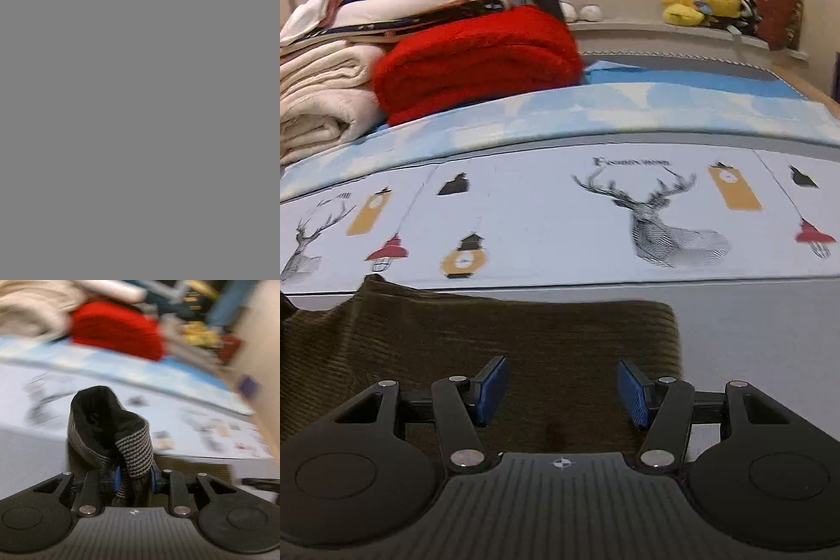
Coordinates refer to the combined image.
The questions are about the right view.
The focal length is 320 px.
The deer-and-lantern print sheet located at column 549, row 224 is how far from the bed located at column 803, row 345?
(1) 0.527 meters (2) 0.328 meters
2
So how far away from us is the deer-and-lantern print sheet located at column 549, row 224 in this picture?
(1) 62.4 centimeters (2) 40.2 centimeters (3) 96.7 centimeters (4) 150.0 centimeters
2
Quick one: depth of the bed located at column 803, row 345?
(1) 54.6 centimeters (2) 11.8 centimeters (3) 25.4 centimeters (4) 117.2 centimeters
3
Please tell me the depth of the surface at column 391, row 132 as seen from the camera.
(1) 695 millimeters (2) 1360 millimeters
1
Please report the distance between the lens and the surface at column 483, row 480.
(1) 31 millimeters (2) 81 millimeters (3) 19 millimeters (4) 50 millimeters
4
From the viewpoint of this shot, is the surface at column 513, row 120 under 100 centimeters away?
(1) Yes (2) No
1
